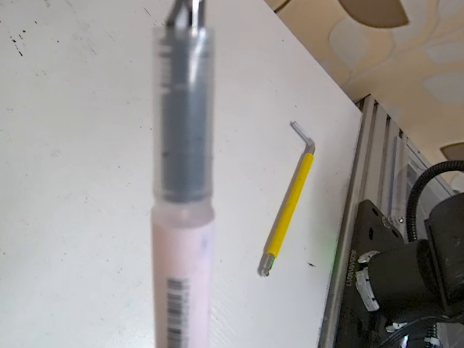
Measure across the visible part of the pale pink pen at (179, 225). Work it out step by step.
Physical size ~ 1.1 cm
Edges: (152, 225), (213, 225)
Size in pixels = 213 - 152 = 61 px
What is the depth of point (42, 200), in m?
0.24
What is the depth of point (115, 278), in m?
0.25
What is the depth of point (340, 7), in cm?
54.5
